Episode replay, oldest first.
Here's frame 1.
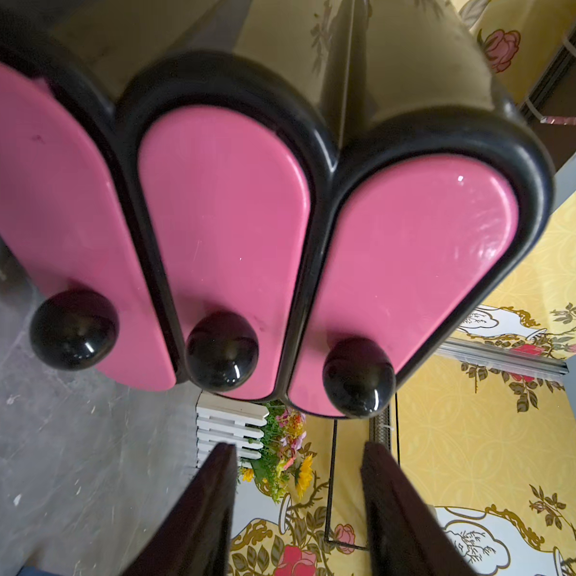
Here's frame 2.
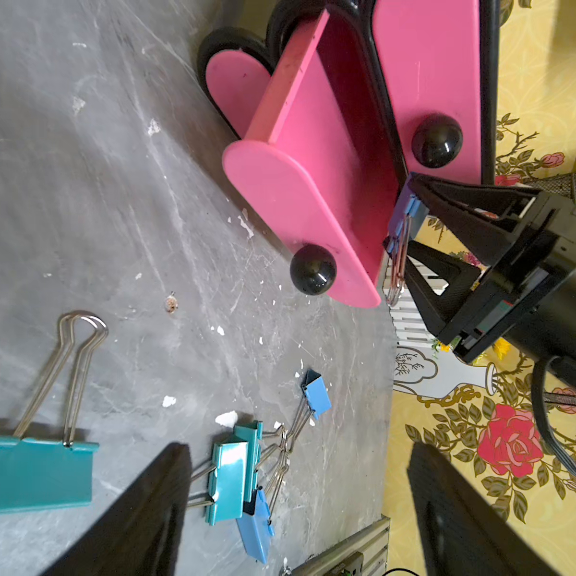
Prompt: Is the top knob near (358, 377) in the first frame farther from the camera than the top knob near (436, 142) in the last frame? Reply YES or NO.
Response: NO.

